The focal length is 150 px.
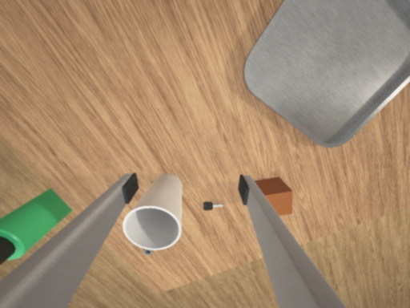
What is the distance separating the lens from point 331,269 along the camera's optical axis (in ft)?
5.520

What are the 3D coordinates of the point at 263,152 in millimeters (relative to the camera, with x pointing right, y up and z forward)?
(106, 2, 282)

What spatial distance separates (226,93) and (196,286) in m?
2.186

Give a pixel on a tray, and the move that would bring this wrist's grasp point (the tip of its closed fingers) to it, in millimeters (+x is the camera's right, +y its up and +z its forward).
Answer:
(331, 64), offset (201, 155, 107)

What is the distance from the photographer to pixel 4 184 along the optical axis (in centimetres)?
123.5

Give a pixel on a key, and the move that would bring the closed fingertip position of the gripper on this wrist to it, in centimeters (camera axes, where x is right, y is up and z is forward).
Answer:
(210, 205), offset (2.5, -8.4, 19.3)

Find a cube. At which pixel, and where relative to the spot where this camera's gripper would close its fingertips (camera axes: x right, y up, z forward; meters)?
(277, 194), offset (0.133, -0.046, 0.133)

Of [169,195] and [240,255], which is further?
[240,255]

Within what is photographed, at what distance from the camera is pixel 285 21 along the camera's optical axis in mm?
211

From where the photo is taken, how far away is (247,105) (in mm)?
252

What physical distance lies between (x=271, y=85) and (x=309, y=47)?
0.070 m

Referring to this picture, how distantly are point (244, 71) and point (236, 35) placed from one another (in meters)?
0.049

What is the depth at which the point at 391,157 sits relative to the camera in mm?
290

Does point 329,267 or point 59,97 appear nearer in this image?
point 59,97

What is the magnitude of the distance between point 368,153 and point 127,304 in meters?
2.652

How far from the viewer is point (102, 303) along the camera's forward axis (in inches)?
71.40

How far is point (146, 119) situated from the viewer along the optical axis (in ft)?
0.841

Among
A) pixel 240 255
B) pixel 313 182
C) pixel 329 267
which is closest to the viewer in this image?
pixel 313 182

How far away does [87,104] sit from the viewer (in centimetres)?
24.6

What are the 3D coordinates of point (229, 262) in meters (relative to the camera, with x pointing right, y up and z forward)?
(0.060, -0.266, 0.382)

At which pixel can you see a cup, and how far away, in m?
(156, 221), 0.253 m
